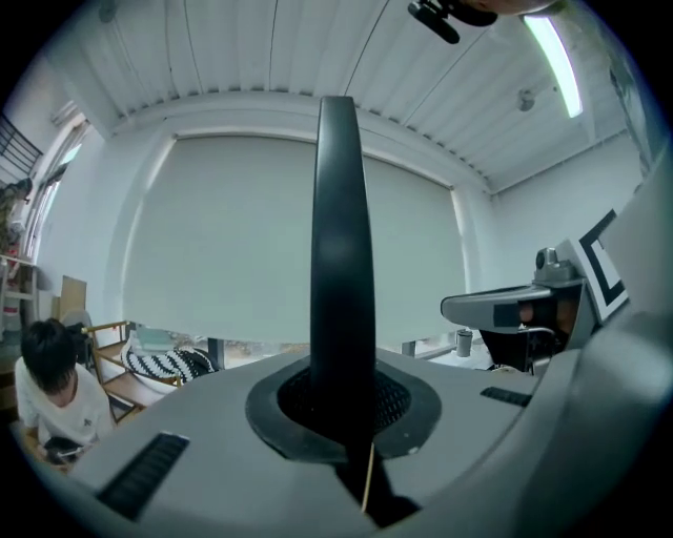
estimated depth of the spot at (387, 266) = 1.54m
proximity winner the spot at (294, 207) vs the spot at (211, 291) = the spot at (211, 291)
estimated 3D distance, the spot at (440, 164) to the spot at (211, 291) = 3.04m
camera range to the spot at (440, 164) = 1.79m
